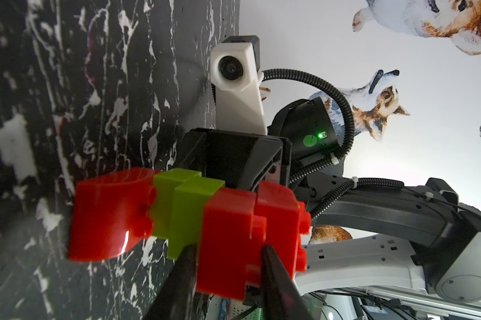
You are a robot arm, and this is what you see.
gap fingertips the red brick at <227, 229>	1.7 cm
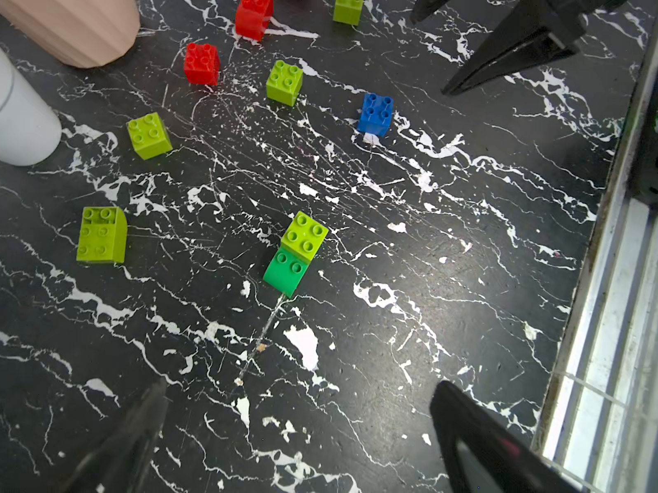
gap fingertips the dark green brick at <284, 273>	16.0 cm
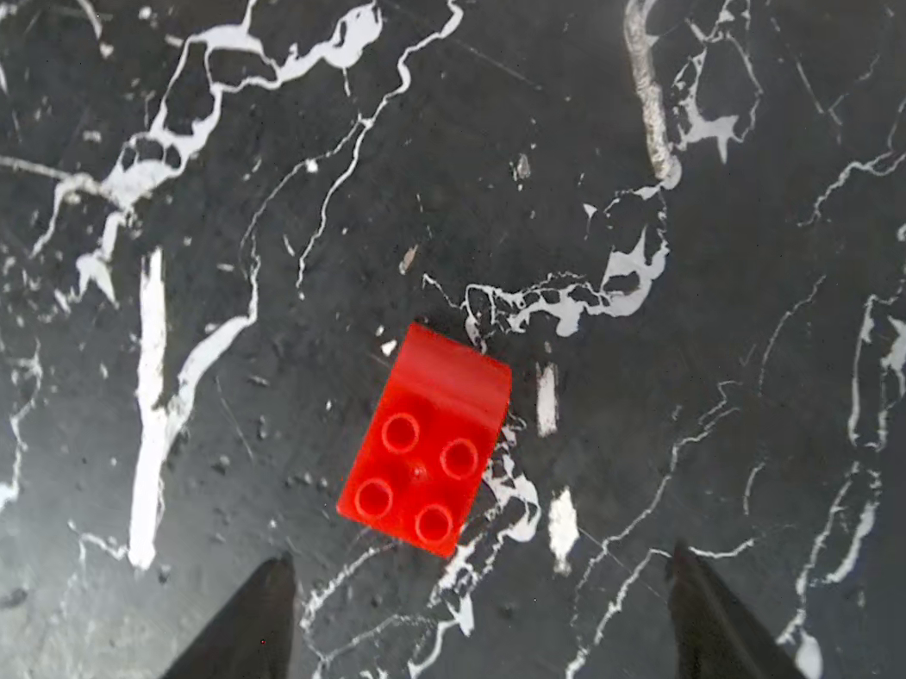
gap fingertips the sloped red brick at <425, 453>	5.5 cm
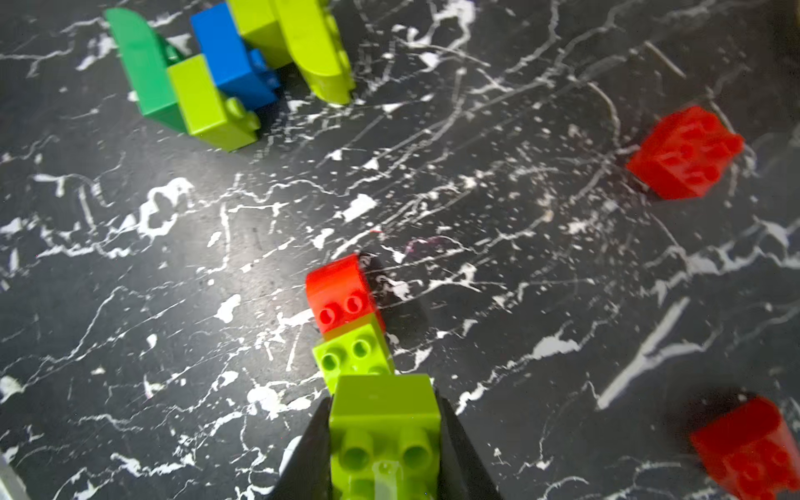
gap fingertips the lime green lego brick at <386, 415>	2.0 cm
